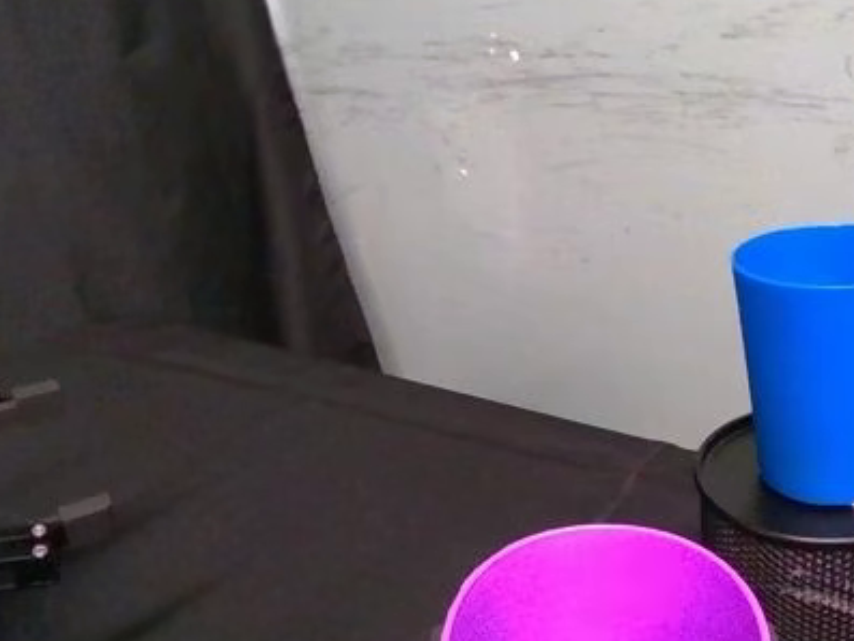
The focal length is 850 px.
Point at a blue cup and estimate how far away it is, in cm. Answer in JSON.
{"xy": [831, 295], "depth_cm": 24.4}
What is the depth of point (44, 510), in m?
0.519
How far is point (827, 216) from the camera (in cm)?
66.7
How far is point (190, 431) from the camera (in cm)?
58.9
